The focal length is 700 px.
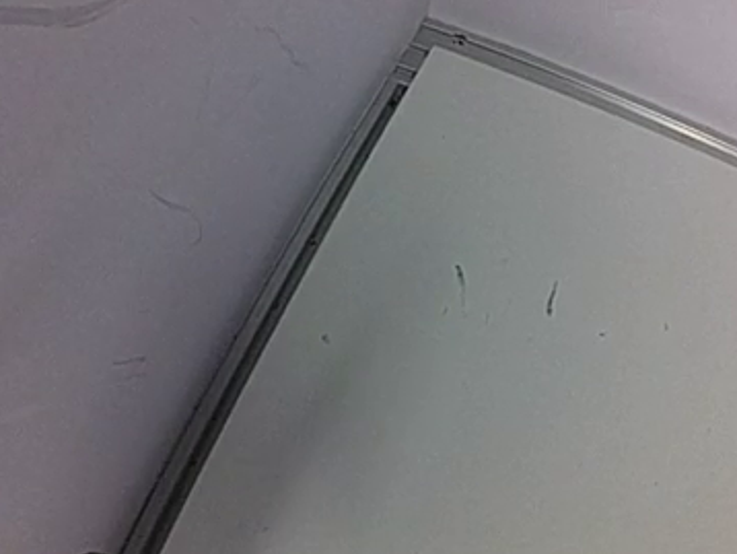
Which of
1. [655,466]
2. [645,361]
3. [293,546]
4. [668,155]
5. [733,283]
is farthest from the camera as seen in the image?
[668,155]

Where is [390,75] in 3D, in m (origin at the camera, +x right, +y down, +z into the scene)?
(0.016, -0.162, 0.548)

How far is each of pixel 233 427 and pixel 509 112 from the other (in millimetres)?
315

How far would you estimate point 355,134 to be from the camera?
1.680 ft

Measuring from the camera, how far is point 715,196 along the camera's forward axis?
19.88 inches

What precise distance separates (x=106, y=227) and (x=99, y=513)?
164 millimetres

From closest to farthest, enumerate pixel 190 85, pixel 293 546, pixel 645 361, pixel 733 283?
pixel 190 85 → pixel 293 546 → pixel 645 361 → pixel 733 283

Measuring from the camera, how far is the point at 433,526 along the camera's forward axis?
1.230ft

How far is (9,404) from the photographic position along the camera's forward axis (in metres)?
0.23

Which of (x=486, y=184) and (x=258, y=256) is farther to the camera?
(x=486, y=184)

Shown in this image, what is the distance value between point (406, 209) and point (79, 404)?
0.888 ft

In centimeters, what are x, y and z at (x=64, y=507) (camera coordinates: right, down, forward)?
(-13.9, 10.5, 28.8)

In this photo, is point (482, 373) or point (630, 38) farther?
point (630, 38)

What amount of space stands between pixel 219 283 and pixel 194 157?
98mm

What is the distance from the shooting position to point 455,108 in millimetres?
527

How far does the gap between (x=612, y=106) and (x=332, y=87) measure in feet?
0.85

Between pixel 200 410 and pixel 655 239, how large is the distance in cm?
33.4

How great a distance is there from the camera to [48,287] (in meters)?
0.23

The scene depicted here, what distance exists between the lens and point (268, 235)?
1.393ft

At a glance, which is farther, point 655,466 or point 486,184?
point 486,184

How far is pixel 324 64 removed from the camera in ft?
1.31

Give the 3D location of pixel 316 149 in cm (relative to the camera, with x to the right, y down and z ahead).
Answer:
(-3.5, -8.3, 45.2)

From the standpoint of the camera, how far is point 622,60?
0.55m
